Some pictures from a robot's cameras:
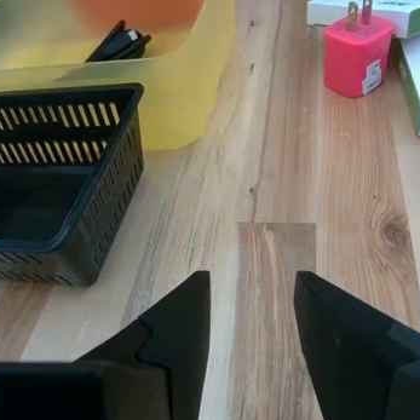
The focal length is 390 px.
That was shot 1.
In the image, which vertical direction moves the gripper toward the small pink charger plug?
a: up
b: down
a
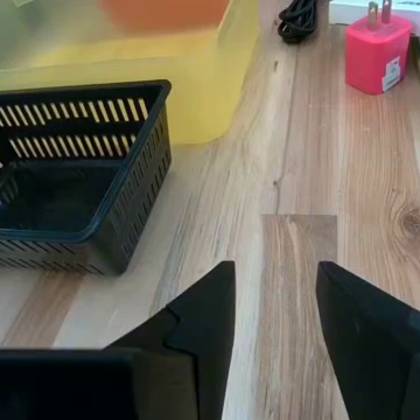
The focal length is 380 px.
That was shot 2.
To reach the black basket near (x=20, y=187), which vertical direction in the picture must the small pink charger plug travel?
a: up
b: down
b
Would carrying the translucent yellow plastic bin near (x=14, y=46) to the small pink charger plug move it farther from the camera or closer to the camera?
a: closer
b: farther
a
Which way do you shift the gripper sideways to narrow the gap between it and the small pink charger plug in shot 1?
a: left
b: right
b
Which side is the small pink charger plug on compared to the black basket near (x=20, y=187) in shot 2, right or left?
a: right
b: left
a
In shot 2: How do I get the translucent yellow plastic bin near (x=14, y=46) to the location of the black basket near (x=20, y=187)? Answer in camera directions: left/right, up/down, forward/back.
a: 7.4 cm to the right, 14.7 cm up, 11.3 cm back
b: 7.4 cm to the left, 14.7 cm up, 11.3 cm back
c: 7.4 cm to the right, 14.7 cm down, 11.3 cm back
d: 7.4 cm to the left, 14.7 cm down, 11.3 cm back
c
